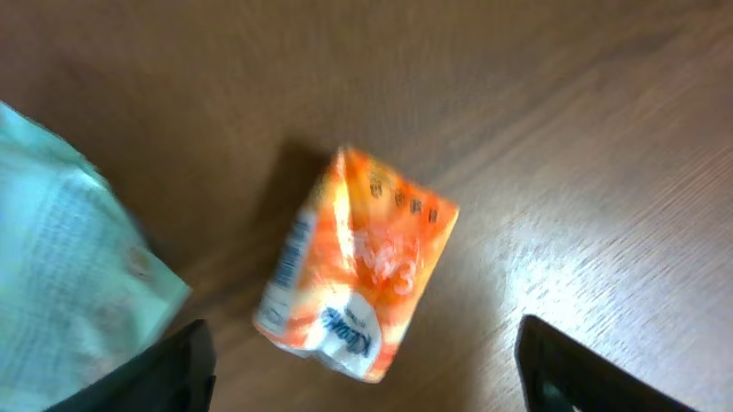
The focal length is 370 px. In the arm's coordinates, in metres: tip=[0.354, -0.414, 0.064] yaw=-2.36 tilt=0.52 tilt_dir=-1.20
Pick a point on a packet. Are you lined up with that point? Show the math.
Packet: at (368, 238)
Going straight down, the gripper lands at: (340, 301)
Error right in the picture ≈ 0.010 m
Error up in the picture ≈ 0.023 m
Picture right, in the arm's axes = (cos(yaw), sin(yaw)) = (cos(-2.36), sin(-2.36)) = (-0.710, -0.704)
Picture up, in the arm's axes = (-sin(yaw), cos(yaw)) = (0.704, -0.710)
Move = error right × picture right + error up × picture up = 0.010 × (-0.710, -0.704) + 0.023 × (0.704, -0.710) = (0.009, -0.023) m
Goal = tip + move = (0.354, -0.414) + (0.009, -0.023) = (0.363, -0.437) m
Distance to move = √(0.009² + (-0.023)²) = 0.025 m
Lined up (within 0.02 m)? 0.025 ≥ 0.02, so no
